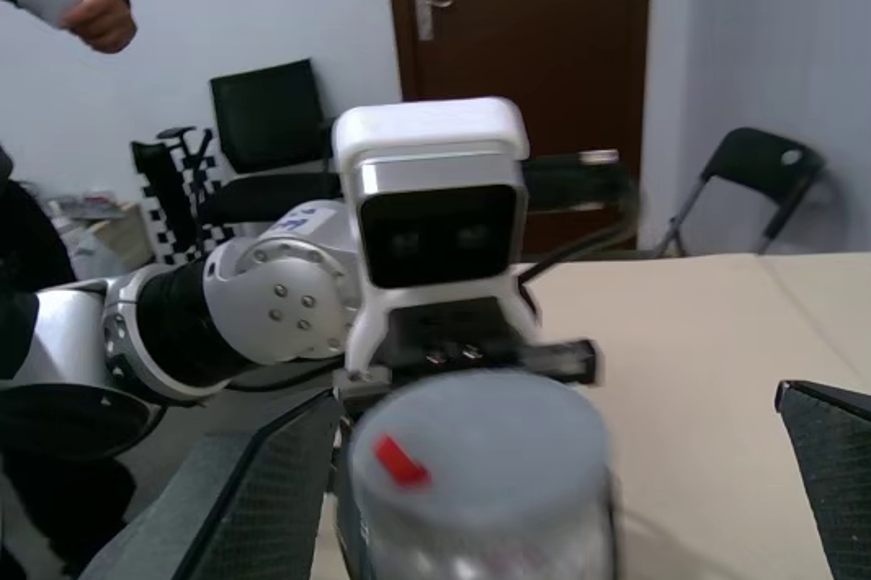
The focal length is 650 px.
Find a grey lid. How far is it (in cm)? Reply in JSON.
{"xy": [510, 445], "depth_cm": 12.2}
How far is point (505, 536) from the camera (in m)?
0.107
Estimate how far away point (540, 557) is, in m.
0.109
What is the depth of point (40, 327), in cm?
29.0
